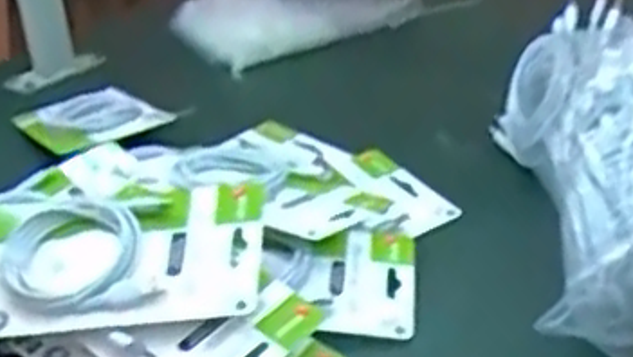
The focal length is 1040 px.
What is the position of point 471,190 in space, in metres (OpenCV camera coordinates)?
(0.114, 0.009, 0.755)

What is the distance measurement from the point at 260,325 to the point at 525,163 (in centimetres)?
26.0

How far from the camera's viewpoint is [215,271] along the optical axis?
22.94 inches

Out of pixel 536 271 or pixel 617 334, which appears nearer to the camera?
pixel 617 334

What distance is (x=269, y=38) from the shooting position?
100.7cm

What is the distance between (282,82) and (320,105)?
6.6 centimetres

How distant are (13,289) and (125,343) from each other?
0.245 ft

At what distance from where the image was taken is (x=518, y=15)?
1.083m

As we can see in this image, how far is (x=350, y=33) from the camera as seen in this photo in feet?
3.407

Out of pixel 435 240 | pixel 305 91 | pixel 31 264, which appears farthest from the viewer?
pixel 305 91

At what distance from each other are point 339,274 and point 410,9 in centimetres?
44.4

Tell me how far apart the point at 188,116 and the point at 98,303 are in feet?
1.083

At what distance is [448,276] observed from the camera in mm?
660

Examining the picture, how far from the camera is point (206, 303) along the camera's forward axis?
577 mm

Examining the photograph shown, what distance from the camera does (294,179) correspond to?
0.706 metres

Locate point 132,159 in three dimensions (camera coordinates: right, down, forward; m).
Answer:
(-0.136, -0.014, 0.788)

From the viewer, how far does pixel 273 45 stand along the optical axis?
1.012 m

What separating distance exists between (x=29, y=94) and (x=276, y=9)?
0.248 metres

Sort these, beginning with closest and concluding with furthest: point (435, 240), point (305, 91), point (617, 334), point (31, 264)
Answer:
point (617, 334)
point (31, 264)
point (435, 240)
point (305, 91)

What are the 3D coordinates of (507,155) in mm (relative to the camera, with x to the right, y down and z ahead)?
(144, -17, 774)

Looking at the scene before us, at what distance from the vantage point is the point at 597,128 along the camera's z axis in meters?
0.600

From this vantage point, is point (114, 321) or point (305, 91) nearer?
point (114, 321)

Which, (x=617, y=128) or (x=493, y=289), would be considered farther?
(x=493, y=289)
